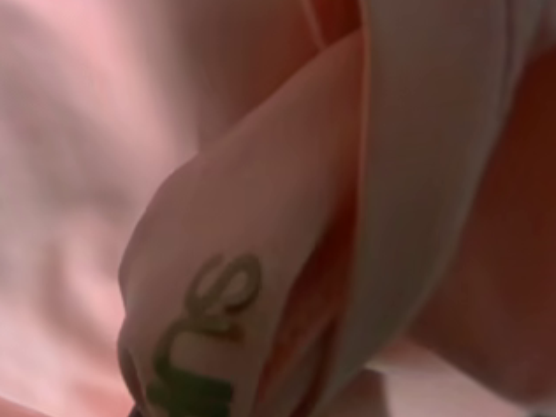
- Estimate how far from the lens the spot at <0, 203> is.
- about 127 mm
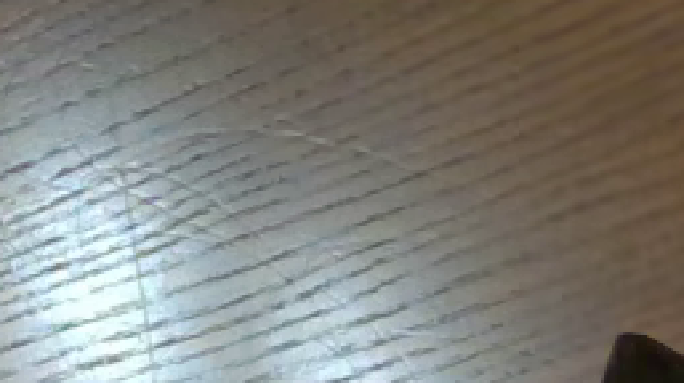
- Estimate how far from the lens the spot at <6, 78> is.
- about 147 mm
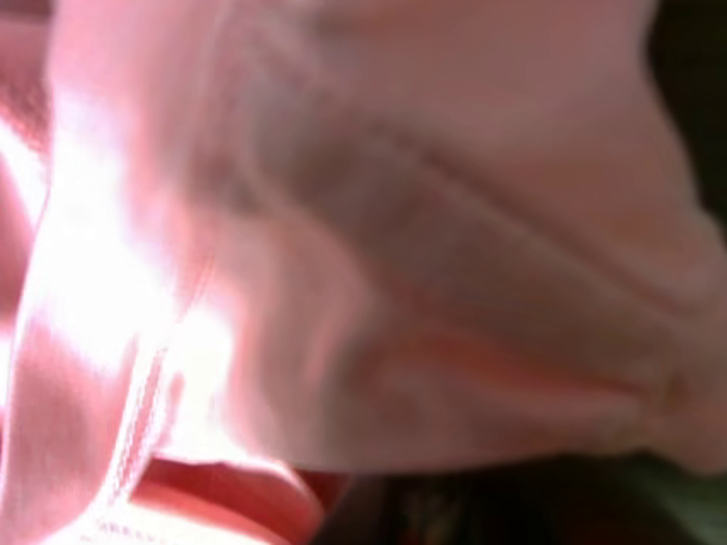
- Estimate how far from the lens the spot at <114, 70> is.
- about 74 mm
